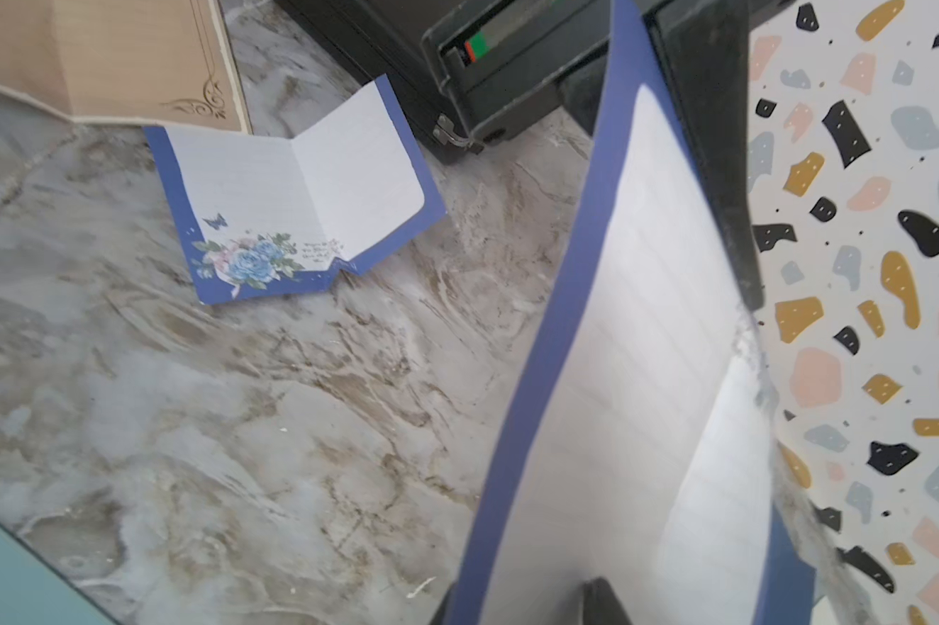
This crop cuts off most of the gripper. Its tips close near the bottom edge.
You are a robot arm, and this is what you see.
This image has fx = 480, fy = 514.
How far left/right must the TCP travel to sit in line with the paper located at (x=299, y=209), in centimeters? 16 cm left or so.
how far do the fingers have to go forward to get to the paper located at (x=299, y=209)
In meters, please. Roughly 0.26 m.
